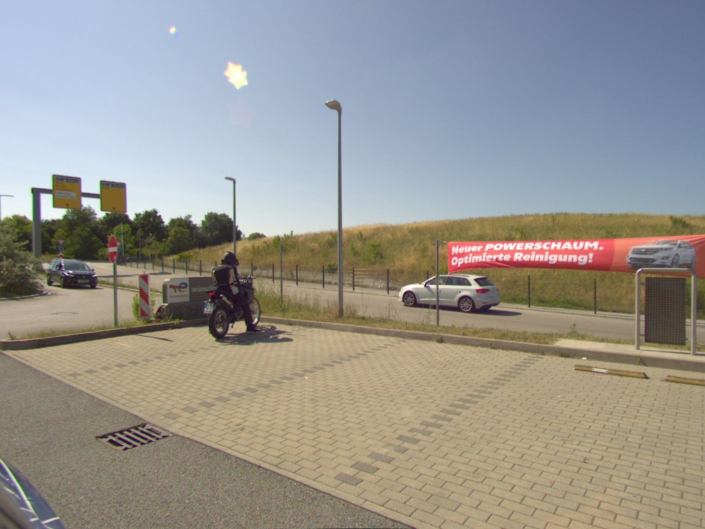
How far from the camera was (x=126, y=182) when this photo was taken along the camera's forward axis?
45644mm

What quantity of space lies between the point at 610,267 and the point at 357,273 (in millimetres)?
29344

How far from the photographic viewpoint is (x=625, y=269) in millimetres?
7585

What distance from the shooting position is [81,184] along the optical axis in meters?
42.5

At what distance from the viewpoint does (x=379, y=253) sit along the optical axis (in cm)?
3925

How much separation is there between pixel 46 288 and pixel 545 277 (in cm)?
3018

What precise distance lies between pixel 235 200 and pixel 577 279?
20.4 m

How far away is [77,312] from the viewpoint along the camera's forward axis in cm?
1583

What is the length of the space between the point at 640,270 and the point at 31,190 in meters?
47.9

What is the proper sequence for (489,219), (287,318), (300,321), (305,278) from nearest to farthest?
1. (300,321)
2. (287,318)
3. (305,278)
4. (489,219)

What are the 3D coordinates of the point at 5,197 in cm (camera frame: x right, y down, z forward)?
(-3999, -748, 5180)

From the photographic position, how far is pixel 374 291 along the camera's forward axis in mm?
27978

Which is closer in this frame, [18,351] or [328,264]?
[18,351]

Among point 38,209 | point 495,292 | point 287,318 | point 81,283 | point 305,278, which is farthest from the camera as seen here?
point 38,209

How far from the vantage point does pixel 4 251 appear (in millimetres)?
21448

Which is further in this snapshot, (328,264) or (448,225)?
(448,225)

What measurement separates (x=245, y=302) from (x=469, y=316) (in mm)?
9251

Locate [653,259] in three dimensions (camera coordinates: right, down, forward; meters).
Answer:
(5.14, -0.08, 7.37)

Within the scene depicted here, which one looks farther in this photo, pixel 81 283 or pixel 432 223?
pixel 432 223

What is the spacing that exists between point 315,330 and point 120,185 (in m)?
43.5

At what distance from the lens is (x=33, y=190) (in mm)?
40230

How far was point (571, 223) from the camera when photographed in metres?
39.4

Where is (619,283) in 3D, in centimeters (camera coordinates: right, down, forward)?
(1501, 103, 2431)
